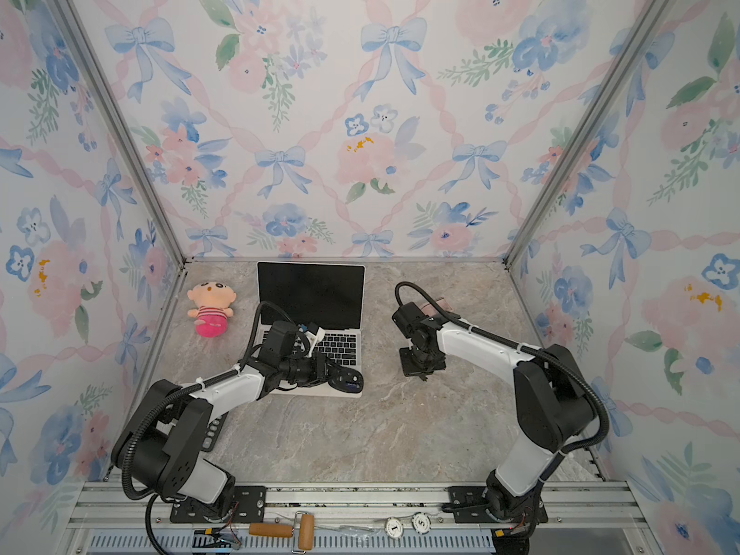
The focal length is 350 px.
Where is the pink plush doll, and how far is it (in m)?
(212, 300), 1.035 m
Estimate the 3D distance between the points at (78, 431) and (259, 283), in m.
0.535
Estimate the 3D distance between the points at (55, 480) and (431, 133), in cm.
118.1
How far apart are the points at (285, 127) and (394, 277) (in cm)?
57.8
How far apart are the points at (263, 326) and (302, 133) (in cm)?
55.3
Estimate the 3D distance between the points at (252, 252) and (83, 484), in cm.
79.0
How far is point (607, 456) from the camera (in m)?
0.845
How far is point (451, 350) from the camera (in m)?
0.647
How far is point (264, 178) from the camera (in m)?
1.021
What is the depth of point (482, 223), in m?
1.149
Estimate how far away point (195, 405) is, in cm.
46.6
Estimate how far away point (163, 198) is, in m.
1.065
